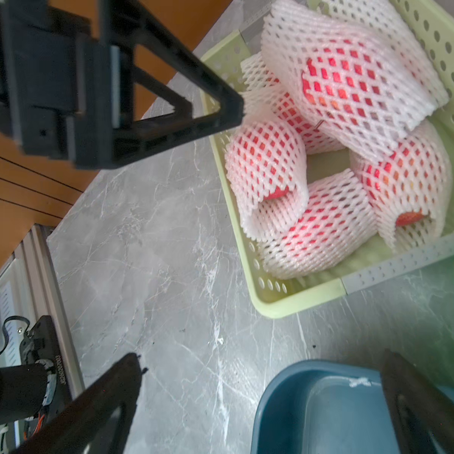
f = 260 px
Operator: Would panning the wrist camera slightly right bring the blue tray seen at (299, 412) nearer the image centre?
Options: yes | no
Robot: yes
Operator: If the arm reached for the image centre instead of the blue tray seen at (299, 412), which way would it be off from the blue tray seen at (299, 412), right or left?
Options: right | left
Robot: left
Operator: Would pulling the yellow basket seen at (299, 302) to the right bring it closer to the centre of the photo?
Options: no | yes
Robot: no
